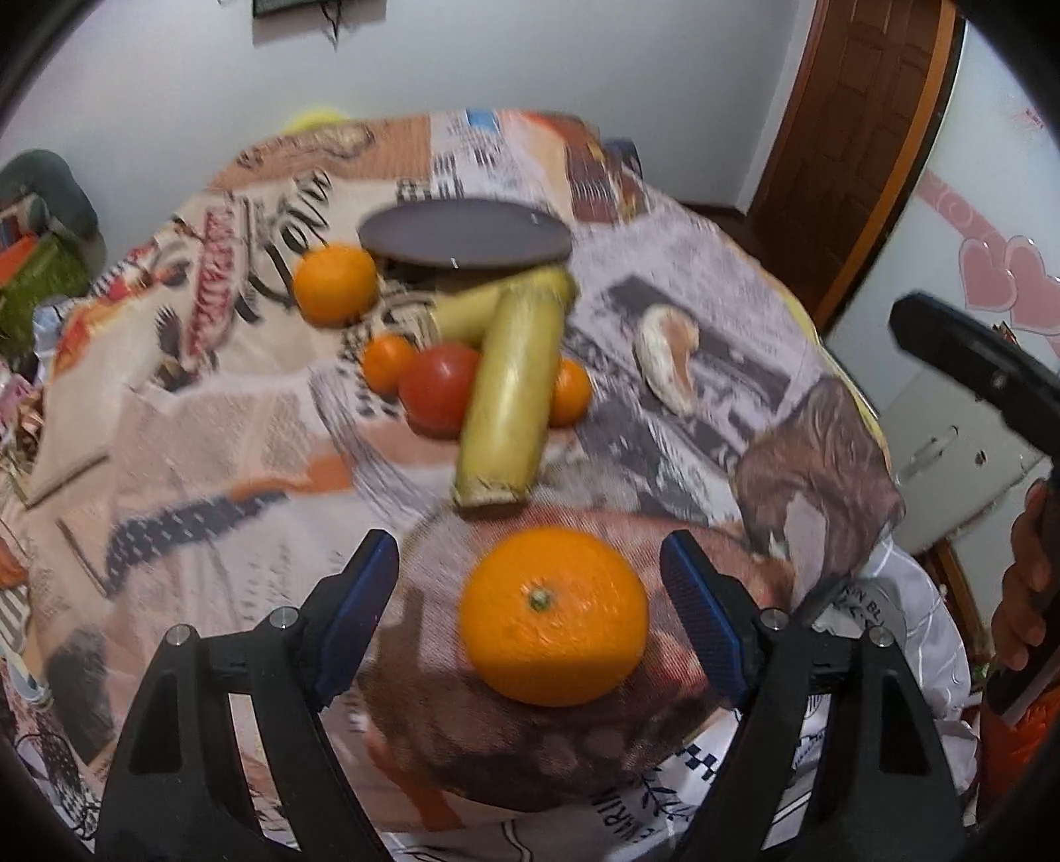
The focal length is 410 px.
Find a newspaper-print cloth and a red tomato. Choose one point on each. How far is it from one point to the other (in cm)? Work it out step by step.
Newspaper-print cloth: pixel (218, 459), depth ≈ 17.8 cm
Red tomato: pixel (436, 384), depth ≈ 19.4 cm
Difference across the image ≈ 13.3 cm
Depth difference = 19.4 − 17.8 = 1.6 cm
Total distance = √(difference across the image² + depth difference²) = √(13.3² + 1.6²) = 13.4 cm
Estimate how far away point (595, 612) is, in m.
0.099
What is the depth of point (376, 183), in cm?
41.6
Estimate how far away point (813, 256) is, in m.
1.572
